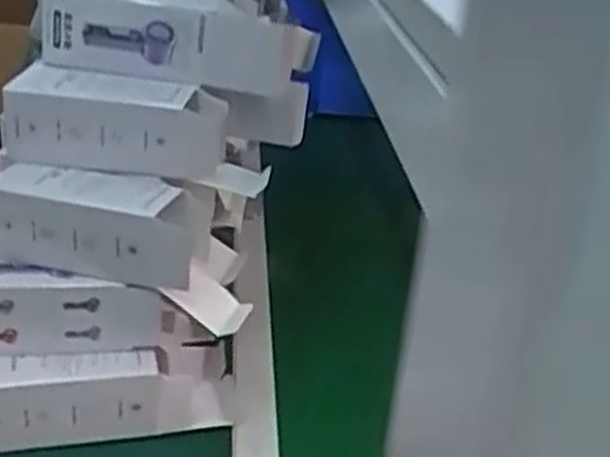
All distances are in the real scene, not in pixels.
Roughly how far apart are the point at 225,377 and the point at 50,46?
356 mm

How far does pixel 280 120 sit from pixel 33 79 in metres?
0.258

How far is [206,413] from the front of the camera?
799 mm

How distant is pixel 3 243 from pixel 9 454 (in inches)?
7.14

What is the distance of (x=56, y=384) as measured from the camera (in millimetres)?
739

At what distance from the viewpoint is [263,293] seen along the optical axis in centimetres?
103.1

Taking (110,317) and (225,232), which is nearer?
(110,317)

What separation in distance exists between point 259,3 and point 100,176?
230 millimetres

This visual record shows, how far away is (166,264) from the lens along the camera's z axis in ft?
2.375

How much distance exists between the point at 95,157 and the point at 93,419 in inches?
9.04

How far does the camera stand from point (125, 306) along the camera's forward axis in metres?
0.749

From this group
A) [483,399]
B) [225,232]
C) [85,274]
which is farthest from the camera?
[225,232]

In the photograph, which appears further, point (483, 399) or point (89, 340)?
point (89, 340)

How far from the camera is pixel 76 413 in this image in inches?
29.44

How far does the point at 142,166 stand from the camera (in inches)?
30.35

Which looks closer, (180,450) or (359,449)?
(359,449)

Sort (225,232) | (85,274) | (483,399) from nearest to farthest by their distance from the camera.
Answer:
1. (483,399)
2. (85,274)
3. (225,232)

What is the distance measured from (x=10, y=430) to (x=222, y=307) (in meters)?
0.206

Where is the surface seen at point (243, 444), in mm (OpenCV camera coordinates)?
(-60, 212, 850)

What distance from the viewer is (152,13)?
2.587 ft

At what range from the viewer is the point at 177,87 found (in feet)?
2.575

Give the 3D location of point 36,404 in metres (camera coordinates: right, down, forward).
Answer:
(-0.228, 0.150, 0.740)

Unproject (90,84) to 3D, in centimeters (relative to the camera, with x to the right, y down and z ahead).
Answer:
(-19.0, -12.8, 77.3)
